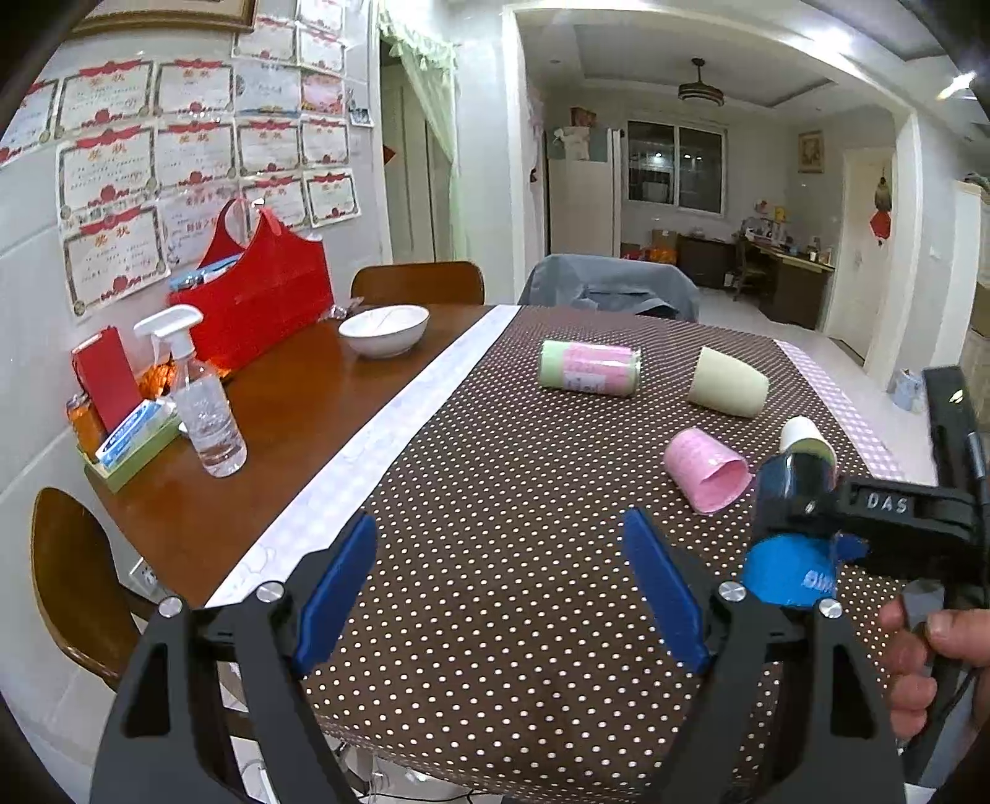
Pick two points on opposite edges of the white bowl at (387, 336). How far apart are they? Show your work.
Actual size ≈ 14.6 cm
Edge pixels: (345, 340), (427, 324)
Size in pixels = sqrt((427 - 345)^2 + (340 - 324)^2) = 84 px
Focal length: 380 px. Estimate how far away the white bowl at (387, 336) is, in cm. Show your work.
Depth = focal length * actual size / size in pixels = 380 * 14.6 / 84 = 66.0 cm
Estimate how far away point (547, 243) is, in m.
3.627
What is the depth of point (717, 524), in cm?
30.4
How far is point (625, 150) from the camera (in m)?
3.815
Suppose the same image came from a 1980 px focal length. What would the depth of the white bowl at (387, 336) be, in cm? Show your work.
Depth = focal length * actual size / size in pixels = 1980 * 14.6 / 84 = 344.1 cm
